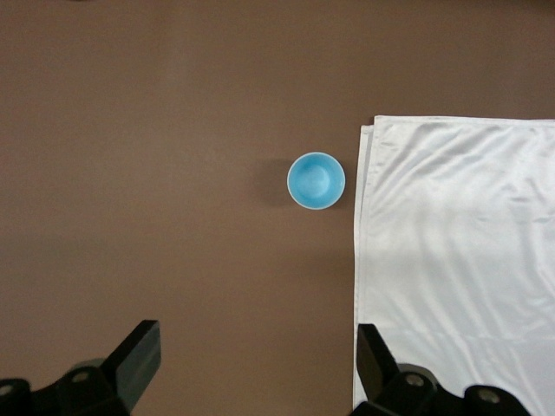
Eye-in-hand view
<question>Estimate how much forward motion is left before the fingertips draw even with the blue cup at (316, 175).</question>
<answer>14.5 inches</answer>
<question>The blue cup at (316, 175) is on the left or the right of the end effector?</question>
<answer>right</answer>
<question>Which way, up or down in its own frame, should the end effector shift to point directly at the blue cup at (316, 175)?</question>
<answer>up</answer>
